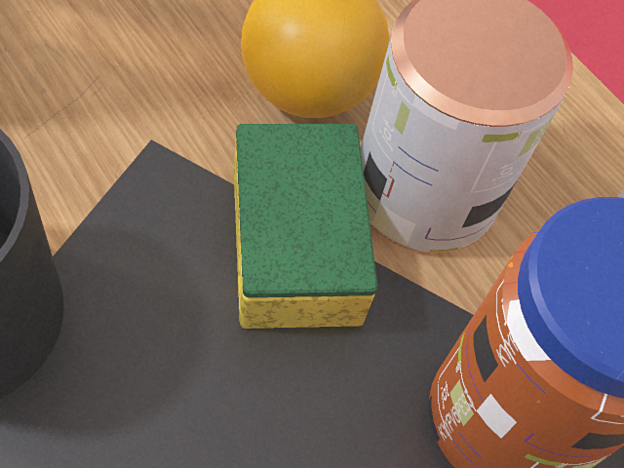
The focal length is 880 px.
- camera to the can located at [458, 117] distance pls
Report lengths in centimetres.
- 34.1 cm
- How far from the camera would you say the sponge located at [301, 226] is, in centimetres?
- 38.7 cm
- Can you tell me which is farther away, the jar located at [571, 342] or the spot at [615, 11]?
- the spot at [615, 11]
